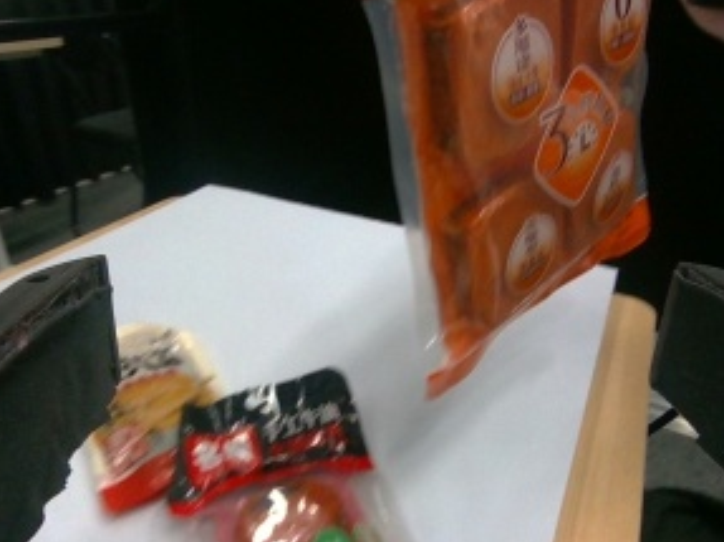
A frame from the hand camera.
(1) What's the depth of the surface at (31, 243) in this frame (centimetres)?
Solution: I'd estimate 194.6cm.
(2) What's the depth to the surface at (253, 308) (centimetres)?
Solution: Looks like 46.7cm.
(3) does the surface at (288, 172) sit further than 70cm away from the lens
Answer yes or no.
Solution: Yes
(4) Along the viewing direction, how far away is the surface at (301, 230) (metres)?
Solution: Its depth is about 0.606m.
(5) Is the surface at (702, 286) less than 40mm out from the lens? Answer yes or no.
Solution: No
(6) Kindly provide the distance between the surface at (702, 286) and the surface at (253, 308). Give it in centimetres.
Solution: 41.2cm
